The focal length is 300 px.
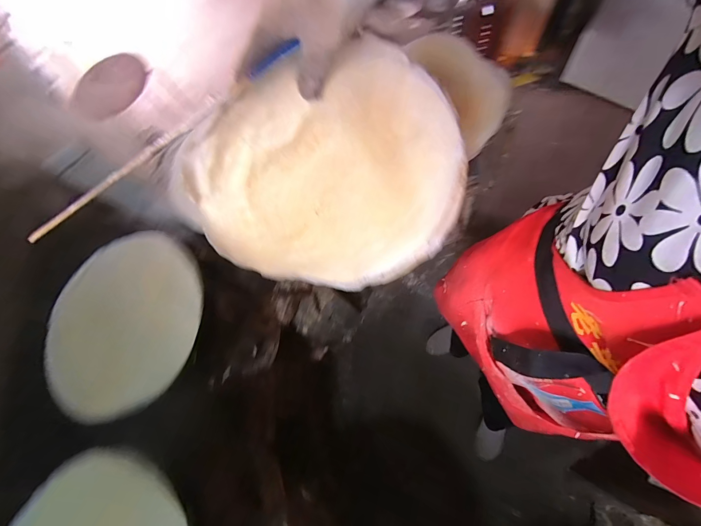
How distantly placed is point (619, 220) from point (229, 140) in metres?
0.376

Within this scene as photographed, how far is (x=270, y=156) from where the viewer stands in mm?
382

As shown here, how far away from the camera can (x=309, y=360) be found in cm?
140.4

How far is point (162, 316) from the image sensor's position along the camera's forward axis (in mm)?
664

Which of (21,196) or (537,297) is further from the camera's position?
(21,196)

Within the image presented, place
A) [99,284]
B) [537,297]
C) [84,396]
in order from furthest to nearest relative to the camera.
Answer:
[99,284], [84,396], [537,297]

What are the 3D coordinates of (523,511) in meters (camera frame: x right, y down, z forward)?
(0.612, 0.879, 1.074)

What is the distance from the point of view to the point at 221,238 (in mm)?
454

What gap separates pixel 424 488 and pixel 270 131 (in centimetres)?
127.3

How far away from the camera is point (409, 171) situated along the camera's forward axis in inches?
17.17

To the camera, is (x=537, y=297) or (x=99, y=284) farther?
(x=99, y=284)

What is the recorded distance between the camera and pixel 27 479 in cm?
78.6

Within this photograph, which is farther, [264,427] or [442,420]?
[442,420]

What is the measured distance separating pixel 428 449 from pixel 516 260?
110.2cm

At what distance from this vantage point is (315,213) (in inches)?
18.57

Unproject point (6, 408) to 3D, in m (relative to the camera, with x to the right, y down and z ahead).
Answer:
(-0.964, 0.407, 0.847)

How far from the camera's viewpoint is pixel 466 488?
1116 mm

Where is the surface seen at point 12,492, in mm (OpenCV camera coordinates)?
(-839, 569, 751)

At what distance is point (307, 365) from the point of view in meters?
1.377

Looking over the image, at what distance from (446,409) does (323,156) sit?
4.057ft

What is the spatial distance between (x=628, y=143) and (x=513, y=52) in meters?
2.177

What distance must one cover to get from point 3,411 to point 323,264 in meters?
1.038

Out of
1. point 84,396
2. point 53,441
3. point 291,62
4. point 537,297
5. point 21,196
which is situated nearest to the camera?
point 291,62
